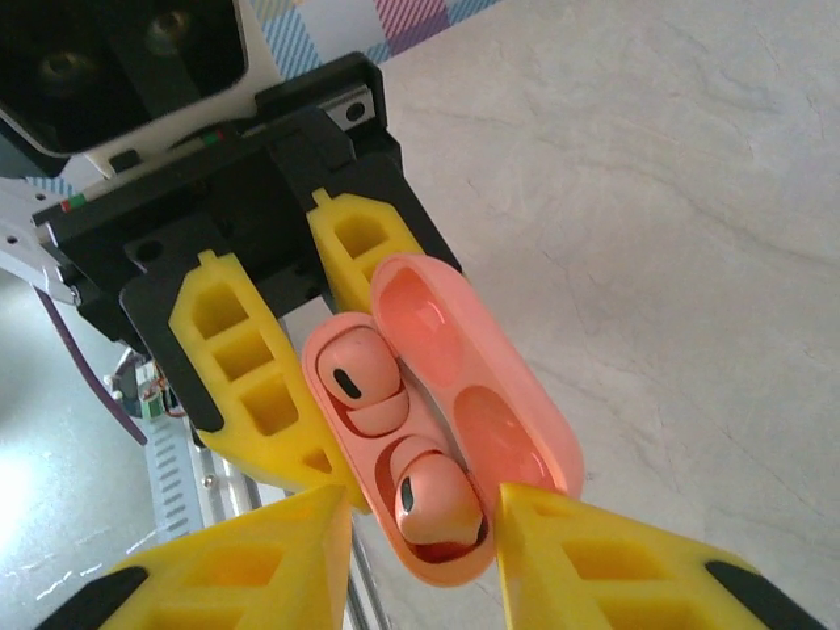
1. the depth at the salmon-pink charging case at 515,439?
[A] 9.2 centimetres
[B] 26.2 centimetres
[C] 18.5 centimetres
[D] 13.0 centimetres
A
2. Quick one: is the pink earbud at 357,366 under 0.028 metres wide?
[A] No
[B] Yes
B
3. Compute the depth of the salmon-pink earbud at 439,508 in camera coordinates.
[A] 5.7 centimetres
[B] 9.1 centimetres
B
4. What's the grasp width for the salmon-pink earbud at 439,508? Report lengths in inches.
0.6 inches
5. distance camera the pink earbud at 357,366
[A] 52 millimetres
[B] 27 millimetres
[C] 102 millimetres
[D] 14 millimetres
C
